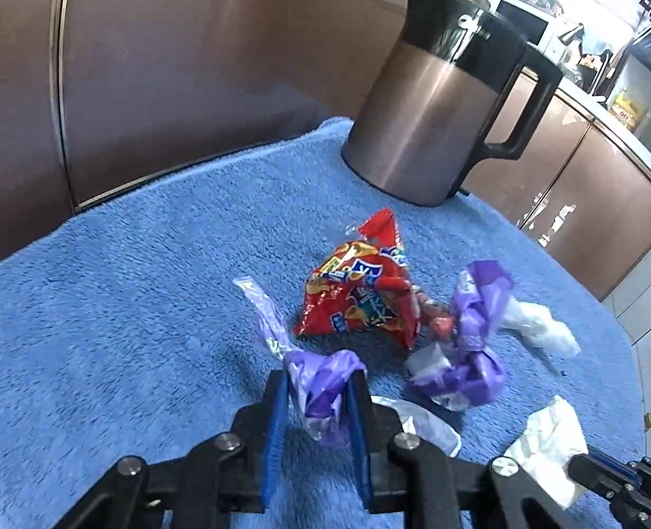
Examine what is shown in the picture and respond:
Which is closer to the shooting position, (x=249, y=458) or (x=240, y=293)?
(x=249, y=458)

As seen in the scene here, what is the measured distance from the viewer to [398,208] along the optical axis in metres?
0.333

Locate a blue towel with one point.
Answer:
[109, 308]

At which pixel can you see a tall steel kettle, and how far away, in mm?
(428, 111), 293 mm

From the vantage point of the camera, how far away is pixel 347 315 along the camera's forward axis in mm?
178

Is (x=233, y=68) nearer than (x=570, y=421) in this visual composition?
No

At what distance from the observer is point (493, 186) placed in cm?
105.1

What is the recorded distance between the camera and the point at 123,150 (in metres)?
0.255

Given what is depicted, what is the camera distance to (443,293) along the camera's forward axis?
0.256 m

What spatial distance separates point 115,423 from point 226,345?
0.074 meters

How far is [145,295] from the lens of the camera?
169mm

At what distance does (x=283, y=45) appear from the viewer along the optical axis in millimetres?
324

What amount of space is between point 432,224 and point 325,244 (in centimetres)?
14.4

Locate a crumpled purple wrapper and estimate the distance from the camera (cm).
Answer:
(471,355), 16.2 cm

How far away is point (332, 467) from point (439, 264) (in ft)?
0.667

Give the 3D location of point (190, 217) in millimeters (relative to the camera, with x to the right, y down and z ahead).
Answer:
(-101, -37, 229)

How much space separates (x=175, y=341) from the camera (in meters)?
0.158

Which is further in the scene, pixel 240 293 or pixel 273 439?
pixel 240 293

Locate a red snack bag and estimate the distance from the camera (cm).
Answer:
(359, 297), 17.0 cm

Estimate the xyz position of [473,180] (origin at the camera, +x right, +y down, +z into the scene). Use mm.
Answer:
(542, -318, 1091)

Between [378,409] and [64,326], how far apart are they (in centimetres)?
16.8
